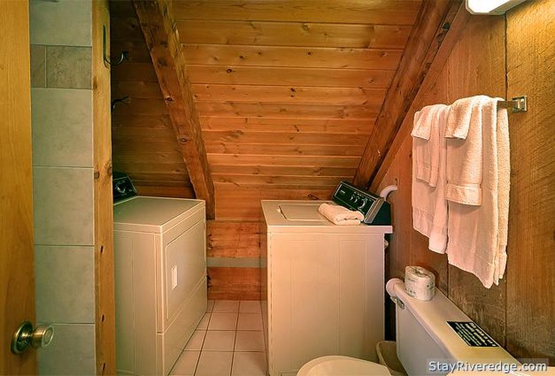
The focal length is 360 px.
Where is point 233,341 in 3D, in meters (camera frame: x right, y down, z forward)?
(-0.31, 1.08, 2.56)

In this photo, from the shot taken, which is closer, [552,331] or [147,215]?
[552,331]

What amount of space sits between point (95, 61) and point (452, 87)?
1510mm

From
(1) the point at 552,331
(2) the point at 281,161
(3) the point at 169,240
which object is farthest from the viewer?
(2) the point at 281,161

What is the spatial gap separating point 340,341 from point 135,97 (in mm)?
1919

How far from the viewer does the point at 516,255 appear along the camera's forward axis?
1.21m

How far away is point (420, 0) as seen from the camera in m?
1.67

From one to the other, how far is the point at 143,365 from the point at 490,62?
2226 millimetres

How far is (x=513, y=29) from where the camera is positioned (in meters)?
1.23

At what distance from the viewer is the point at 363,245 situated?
2119mm

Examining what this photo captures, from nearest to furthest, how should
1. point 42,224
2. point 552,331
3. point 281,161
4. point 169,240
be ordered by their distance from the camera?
point 552,331, point 42,224, point 169,240, point 281,161

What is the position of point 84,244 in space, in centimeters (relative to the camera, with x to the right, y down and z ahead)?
(-75, 22, 140)

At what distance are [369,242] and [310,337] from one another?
25.8 inches

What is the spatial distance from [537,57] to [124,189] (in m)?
2.56

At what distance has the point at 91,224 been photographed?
140 centimetres

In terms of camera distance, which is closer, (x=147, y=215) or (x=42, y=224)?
(x=42, y=224)

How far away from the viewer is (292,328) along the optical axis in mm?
2117

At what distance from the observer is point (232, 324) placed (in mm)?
2805

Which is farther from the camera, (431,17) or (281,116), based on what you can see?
(281,116)

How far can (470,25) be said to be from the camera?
1496 mm

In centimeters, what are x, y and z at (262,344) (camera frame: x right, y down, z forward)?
(-10, 109, 251)

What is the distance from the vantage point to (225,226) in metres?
3.24

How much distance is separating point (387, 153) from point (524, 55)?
1223mm
